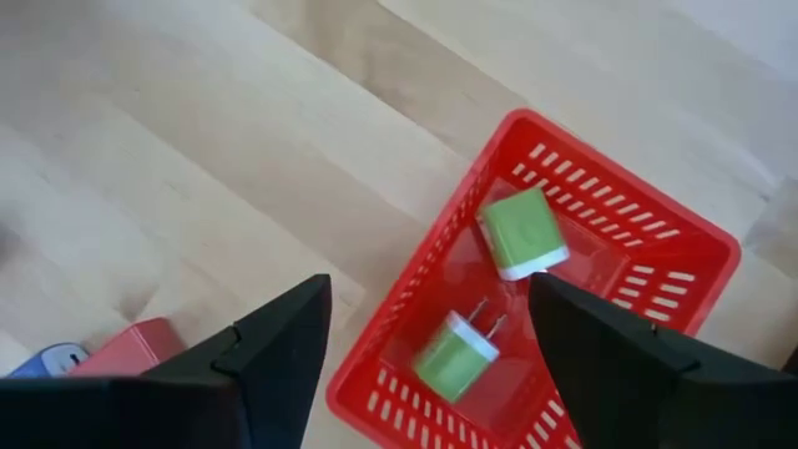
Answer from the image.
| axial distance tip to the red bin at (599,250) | 11 centimeters |
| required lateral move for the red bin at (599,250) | right |
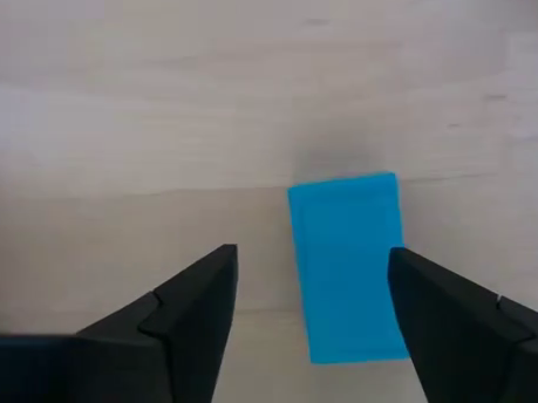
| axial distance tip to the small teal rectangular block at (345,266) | 1 centimeter |
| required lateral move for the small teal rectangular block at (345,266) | right |
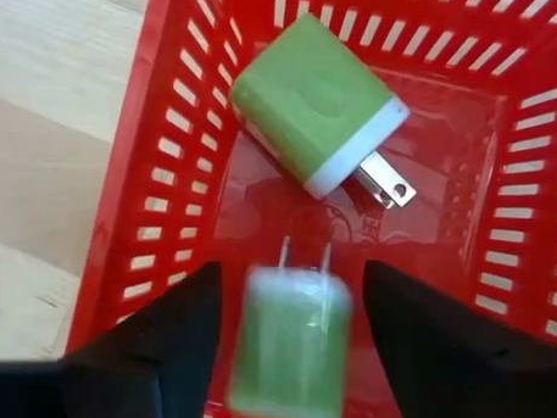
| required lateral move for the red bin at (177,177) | left |
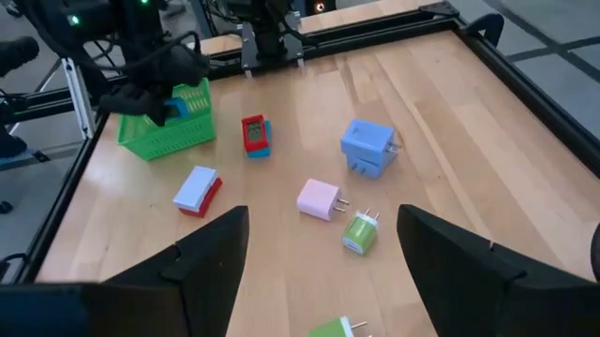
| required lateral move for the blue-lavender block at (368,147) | right |
